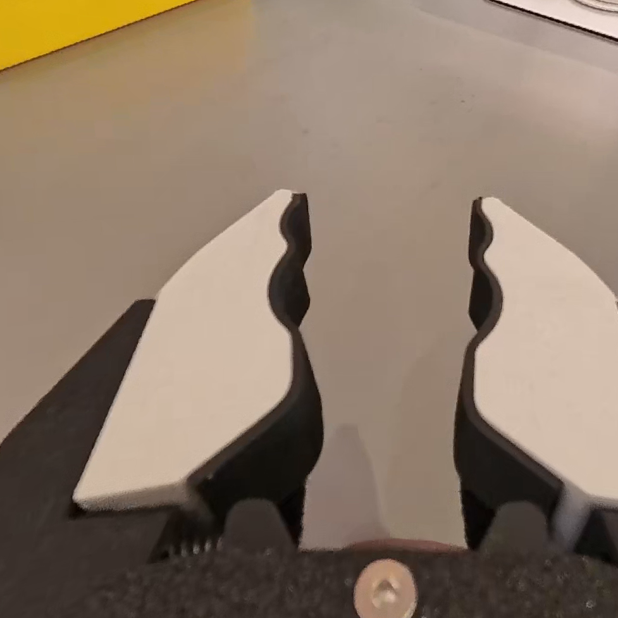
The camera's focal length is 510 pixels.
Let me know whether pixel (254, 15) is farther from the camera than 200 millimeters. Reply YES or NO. YES
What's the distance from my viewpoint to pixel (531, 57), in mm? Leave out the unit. 377
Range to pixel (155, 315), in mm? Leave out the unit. 93
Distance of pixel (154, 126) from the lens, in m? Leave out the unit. 0.348
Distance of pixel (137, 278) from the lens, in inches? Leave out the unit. 10.5
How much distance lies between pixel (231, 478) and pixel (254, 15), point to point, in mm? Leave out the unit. 478
